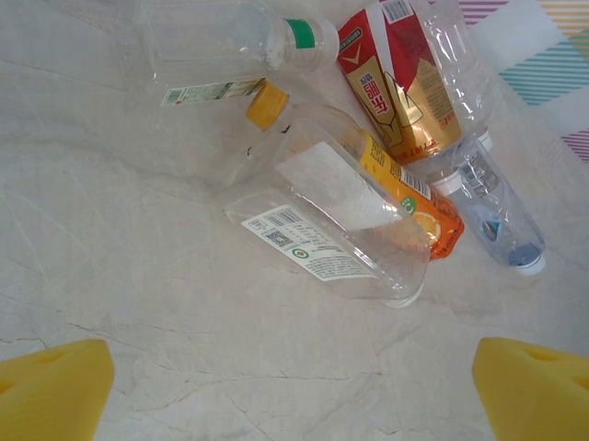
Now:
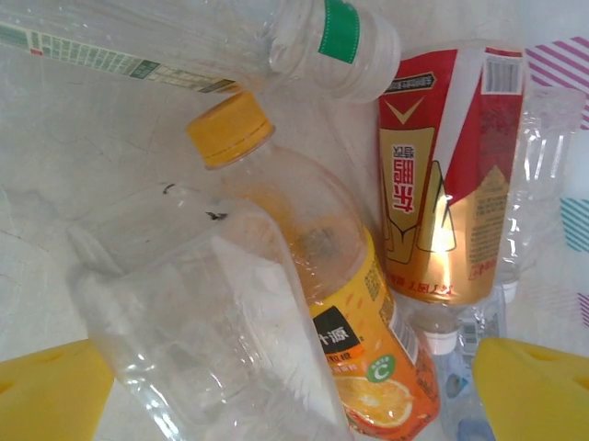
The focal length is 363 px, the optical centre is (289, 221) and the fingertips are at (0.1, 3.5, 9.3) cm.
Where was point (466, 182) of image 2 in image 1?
[407, 74]
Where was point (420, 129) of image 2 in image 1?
[367, 60]
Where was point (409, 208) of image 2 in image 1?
[386, 107]
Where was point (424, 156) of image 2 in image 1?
[378, 73]
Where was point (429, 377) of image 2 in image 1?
[445, 206]
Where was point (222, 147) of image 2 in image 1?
[267, 115]
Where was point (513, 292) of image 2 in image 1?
[490, 140]
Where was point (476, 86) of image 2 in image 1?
[384, 22]
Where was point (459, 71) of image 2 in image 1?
[371, 18]
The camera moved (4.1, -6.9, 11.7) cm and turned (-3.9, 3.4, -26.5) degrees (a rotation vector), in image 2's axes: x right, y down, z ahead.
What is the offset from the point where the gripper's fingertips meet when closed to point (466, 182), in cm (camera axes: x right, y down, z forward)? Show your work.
In image 1: (407, 74)
Lens distortion: small
Corrected for the turn = (407, 74) rotated by (3.9, -3.4, 26.5) degrees = (445, 113)
Parallax in y = 113 - 182 = -69 px
Pixels from centre = 113 - 221 = -108 px
Depth = (focal length * move down - pixels from centre * move ahead) / parallax = (363 * (-6.9) - (-108) * 11.7) / (-69) = (-2504.7 - (-1263.6)) / (-69) = -1241.1 / (-69) = 18.0 cm
Right of the camera = (x - centre x) * depth / focal length = (466 - 289) * 18.0 / 363 = 8.8 cm
Down from the camera = (y - centre y) * depth / focal length = (182 - 221) * 18.0 / 363 = -1.9 cm
Offset = (right, down, depth) - fingertips = (8.8, -1.9, 18.0) - (0.1, 3.5, 9.3) = (8.7, -5.4, 8.7) cm
Would the fingertips close on that exact spot? no
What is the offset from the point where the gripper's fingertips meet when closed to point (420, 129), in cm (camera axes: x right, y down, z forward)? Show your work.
In image 1: (367, 60)
Lens distortion: small
Corrected for the turn = (367, 60) rotated by (3.9, -3.4, 26.5) degrees = (417, 82)
Parallax in y = 82 - 129 = -47 px
Pixels from centre = 82 - 221 = -139 px
Depth = (focal length * move down - pixels from centre * move ahead) / parallax = (363 * (-6.9) - (-139) * 11.7) / (-47) = (-2504.7 - (-1626.3)) / (-47) = -878.4 / (-47) = 18.7 cm
Right of the camera = (x - centre x) * depth / focal length = (420 - 289) * 18.7 / 363 = 6.7 cm
Down from the camera = (y - centre y) * depth / focal length = (129 - 221) * 18.7 / 363 = -4.7 cm
Offset = (right, down, depth) - fingertips = (6.7, -4.7, 18.7) - (0.1, 3.5, 9.3) = (6.6, -8.2, 9.4) cm
Would the fingertips close on that exact spot? no
